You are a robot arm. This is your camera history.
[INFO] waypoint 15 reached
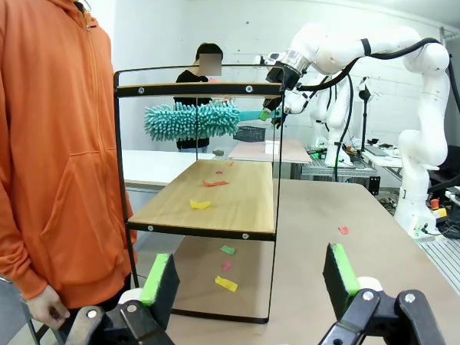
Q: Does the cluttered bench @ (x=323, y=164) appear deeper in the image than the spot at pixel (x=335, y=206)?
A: Yes.
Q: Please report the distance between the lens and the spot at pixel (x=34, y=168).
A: Somewhere near 41.0 centimetres.
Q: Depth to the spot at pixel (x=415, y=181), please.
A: Close to 84.4 centimetres.
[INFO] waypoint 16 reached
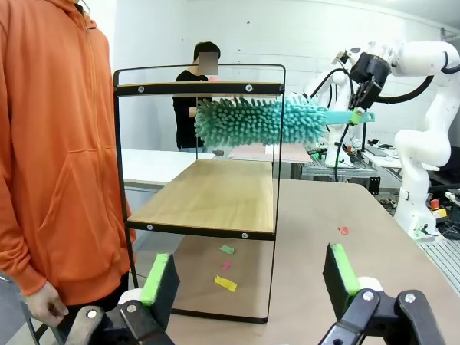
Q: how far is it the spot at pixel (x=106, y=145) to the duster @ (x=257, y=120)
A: About 33.4 centimetres, straight-line.
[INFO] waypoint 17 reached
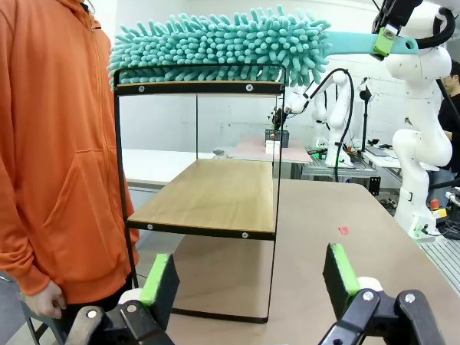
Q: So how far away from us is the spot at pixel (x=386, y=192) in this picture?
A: About 334.1 centimetres from the camera.
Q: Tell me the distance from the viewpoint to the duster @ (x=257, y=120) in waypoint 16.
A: 54.7 centimetres or so.
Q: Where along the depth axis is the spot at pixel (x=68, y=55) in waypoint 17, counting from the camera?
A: It's roughly 44.5 centimetres from the lens.
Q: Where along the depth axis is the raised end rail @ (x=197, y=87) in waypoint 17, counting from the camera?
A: It's 30.4 centimetres away.
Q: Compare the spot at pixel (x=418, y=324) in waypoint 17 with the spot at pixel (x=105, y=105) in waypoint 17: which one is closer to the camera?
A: The spot at pixel (x=418, y=324) in waypoint 17 is nearer.
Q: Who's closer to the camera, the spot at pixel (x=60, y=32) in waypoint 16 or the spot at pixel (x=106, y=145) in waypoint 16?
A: The spot at pixel (x=60, y=32) in waypoint 16, I think.
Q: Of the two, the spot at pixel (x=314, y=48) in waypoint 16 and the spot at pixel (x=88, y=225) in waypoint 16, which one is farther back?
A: I'd go with the spot at pixel (x=314, y=48) in waypoint 16.
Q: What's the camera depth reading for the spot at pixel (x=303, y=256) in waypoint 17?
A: Maybe 56.7 centimetres.
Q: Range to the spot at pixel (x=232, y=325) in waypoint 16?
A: Depth: 37.4 centimetres.
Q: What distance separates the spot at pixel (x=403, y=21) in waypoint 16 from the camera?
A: Roughly 300.8 centimetres from the viewpoint.
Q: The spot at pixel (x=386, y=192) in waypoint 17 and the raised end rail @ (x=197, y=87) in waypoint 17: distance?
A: About 373.4 centimetres apart.
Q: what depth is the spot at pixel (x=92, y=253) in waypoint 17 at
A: It's 51.1 centimetres away.
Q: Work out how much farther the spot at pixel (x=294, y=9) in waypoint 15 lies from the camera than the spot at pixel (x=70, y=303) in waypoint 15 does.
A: 268.1 centimetres more distance.
